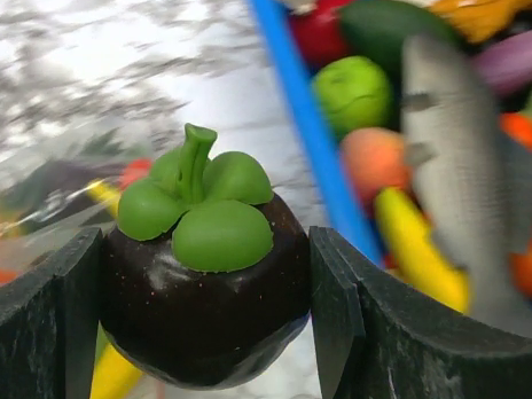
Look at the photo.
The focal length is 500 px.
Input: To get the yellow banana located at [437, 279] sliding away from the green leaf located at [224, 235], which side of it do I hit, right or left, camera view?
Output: Left.
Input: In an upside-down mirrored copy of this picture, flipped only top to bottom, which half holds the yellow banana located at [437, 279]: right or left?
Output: Right.
